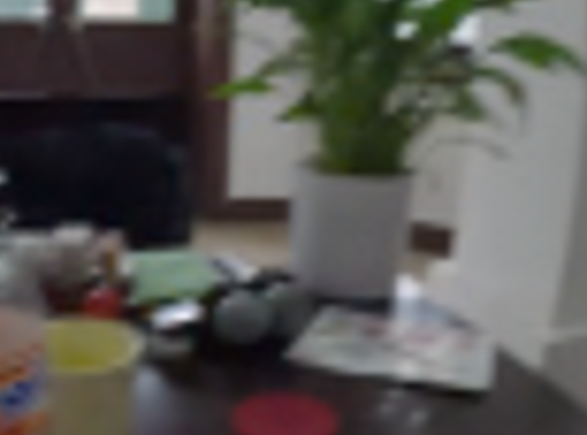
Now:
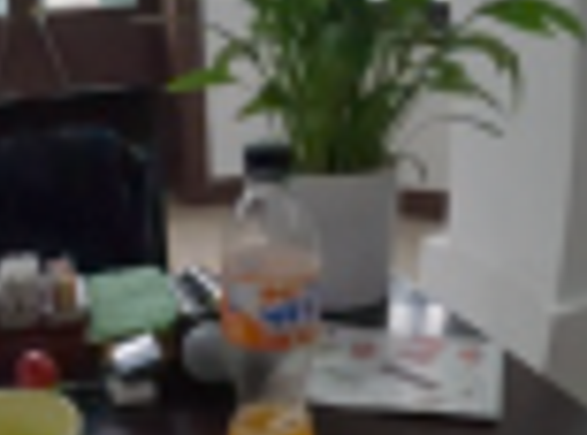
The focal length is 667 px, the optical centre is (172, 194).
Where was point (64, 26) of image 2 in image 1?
[100, 35]
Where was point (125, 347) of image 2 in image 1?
[164, 309]
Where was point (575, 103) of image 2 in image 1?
[581, 142]
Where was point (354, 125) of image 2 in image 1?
[376, 139]
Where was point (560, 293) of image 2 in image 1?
[555, 321]
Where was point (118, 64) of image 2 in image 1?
[149, 77]
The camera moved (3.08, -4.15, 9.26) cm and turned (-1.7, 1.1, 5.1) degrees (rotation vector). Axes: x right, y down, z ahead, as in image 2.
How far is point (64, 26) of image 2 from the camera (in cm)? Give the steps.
Same point in image 1: (100, 35)
Lens distortion: small
With the camera's turn undone = (100, 35) rotated by (1.7, -1.1, -5.1) degrees = (72, 21)
Disparity in x = 72 - 64 = 8 px, too small to triangulate
Estimated depth ≈ 371.5 cm
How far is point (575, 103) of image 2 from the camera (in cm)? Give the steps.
Same point in image 1: (581, 142)
Lens distortion: too large to triangulate
Estimated depth ≈ 112.3 cm
